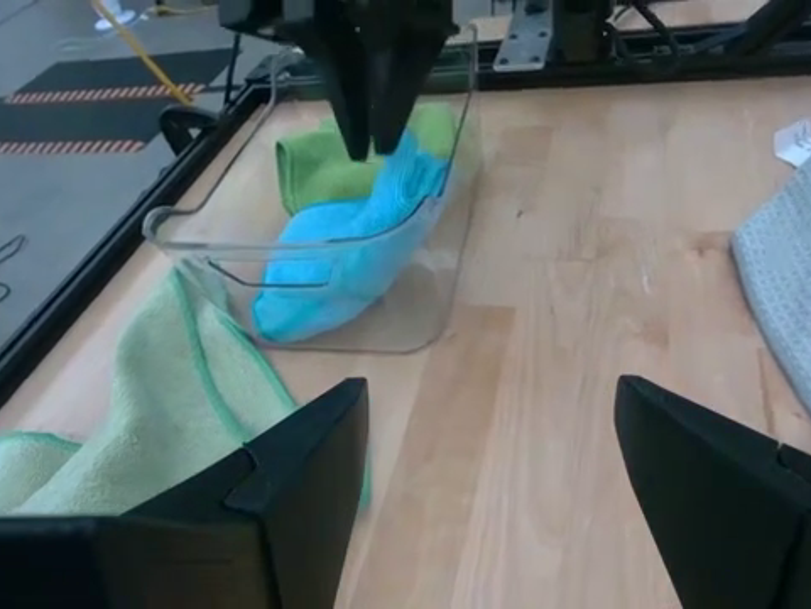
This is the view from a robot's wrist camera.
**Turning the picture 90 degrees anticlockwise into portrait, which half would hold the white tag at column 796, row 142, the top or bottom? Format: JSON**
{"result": "top"}

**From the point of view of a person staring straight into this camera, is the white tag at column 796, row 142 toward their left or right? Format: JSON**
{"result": "left"}

